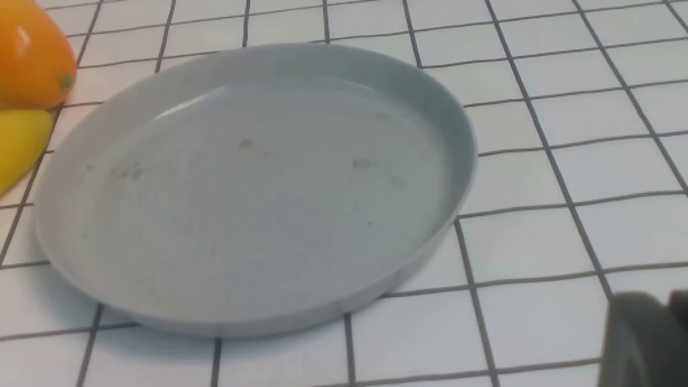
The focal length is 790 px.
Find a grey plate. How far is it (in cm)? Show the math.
Location: (257, 184)
Edges: (35, 226), (476, 157)
Apparent size = √((476 − 35)² + (226 − 157)²) = 446 px
Actual size ≈ 18.9 cm
Distance = focal length × actual size ÷ apparent size = 790 × 18.9 ÷ 446 = 33.5 cm
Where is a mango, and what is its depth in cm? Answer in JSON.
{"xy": [3, 39], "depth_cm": 38.5}
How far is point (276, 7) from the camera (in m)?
0.486
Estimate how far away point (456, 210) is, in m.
0.321
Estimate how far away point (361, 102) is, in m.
0.399
